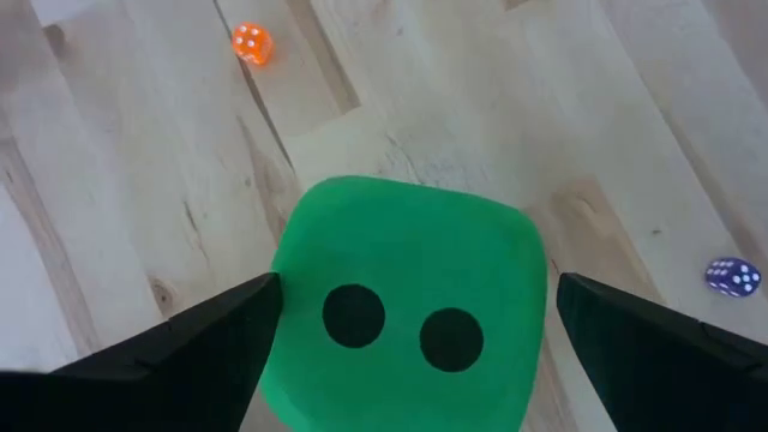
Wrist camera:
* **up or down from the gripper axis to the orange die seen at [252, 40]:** up
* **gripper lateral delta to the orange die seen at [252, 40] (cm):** left 7.5
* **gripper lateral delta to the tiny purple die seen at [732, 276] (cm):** right 14.4
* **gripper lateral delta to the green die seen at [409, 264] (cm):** left 0.4
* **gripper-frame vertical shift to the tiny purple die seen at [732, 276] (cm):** down 2.8
